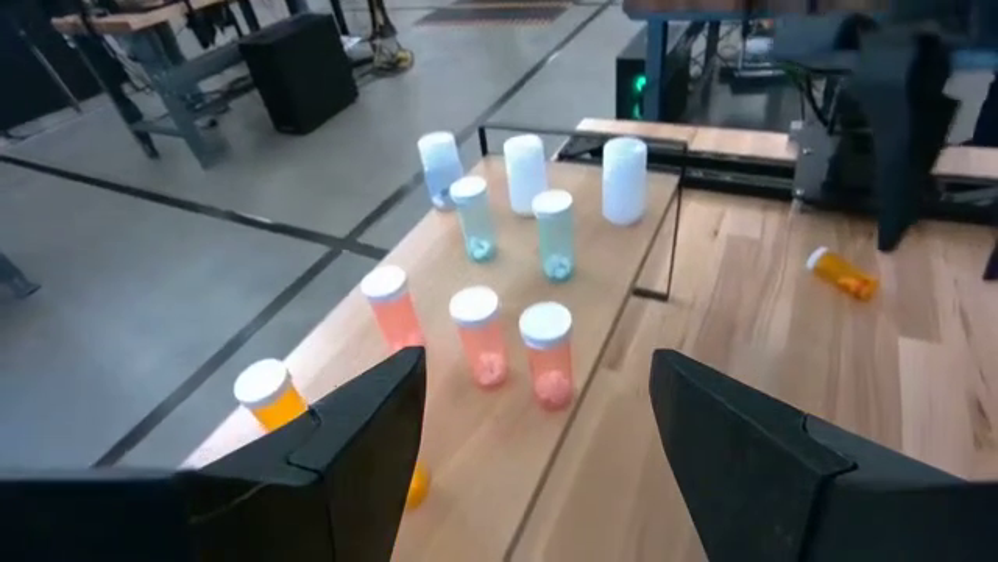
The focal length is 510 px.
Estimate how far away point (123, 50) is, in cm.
295.9
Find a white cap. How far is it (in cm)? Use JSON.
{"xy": [546, 319], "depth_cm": 25.2}
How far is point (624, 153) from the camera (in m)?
0.378
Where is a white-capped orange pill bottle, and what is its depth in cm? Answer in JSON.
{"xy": [385, 281], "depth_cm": 29.6}
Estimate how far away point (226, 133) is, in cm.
345.4
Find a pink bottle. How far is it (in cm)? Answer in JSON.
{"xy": [476, 298], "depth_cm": 27.4}
